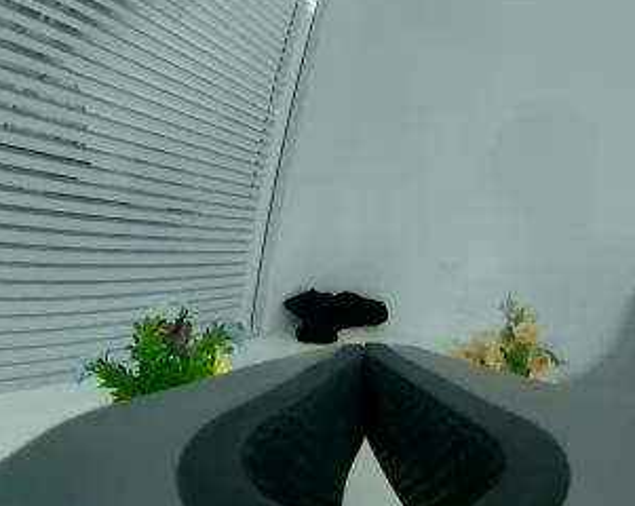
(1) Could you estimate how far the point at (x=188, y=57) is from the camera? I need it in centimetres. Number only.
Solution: 45.9
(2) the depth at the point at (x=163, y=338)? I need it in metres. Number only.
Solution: 0.310
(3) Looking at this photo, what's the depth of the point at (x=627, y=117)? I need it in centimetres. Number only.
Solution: 47.5
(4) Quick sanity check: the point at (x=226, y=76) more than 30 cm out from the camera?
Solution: Yes
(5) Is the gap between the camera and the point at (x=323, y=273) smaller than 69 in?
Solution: Yes
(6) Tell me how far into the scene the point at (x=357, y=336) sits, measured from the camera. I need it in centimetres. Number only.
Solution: 80.0
